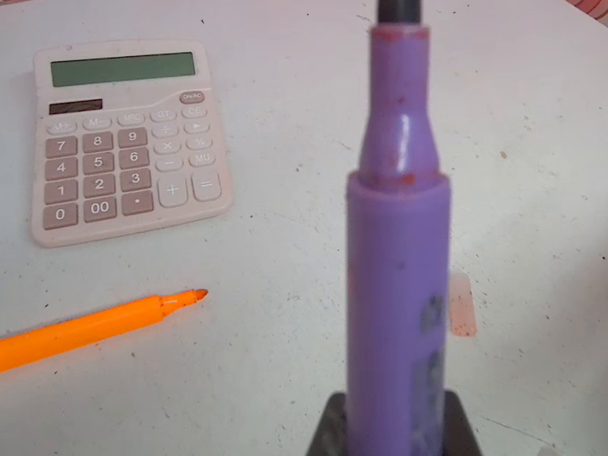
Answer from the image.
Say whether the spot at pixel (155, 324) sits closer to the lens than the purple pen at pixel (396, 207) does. no
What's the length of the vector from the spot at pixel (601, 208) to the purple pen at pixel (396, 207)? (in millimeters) 397 mm
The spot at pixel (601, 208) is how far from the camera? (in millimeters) 372 mm
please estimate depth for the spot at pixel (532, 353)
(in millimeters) 302 mm
